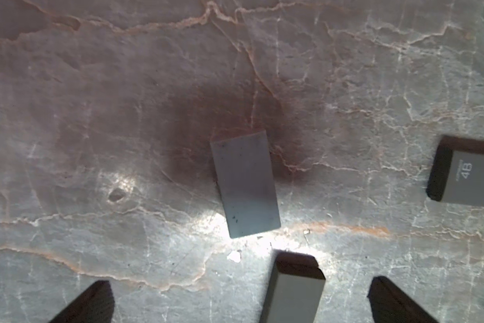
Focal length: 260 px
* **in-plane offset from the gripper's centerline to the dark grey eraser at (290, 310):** 2.5 centimetres to the right, 4.2 centimetres down
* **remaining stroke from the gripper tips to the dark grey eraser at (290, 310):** 2.0 centimetres
